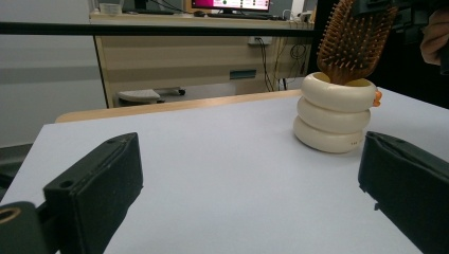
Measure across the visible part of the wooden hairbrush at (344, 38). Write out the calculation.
Actual span: about 8.2 cm
Edge pixels: (324, 31), (380, 51)
Span in the image = sqrt((380 - 324)^2 + (51 - 31)^2) = 59 px
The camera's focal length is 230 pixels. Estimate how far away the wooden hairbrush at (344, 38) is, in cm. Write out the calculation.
Distance from the camera = focal length * actual span / span in the image = 230 * 8.2 / 59 = 32.0 cm
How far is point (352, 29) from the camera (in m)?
0.323
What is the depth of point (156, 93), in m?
1.985
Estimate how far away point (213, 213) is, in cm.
22.6
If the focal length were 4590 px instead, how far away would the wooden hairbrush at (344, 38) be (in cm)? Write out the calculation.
Distance from the camera = focal length * actual span / span in the image = 4590 * 8.2 / 59 = 637.9 cm
